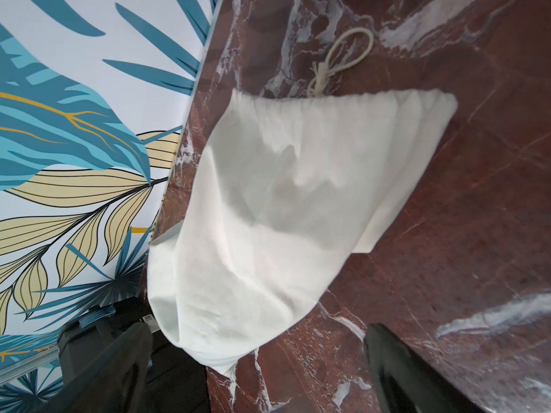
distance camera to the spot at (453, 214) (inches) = 6
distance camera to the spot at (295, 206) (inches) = 5
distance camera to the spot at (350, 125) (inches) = 4
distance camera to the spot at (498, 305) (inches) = 5
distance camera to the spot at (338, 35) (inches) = 7
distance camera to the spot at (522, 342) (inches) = 5
